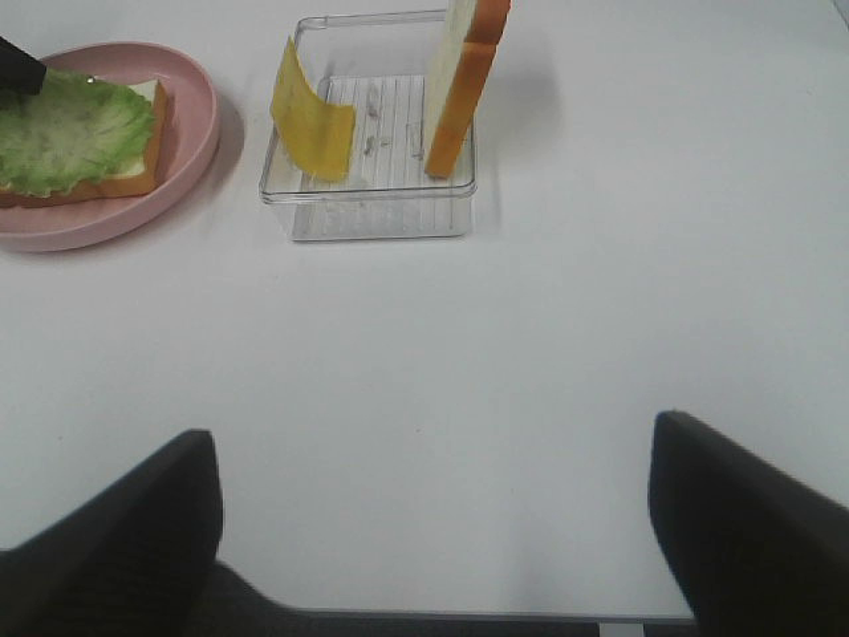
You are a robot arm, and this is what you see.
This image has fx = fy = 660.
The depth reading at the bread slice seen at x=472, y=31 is 38.1 cm.
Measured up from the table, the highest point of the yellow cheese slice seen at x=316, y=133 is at 6.4 cm.
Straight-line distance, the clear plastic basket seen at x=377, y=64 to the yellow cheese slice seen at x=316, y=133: 9.3 cm.
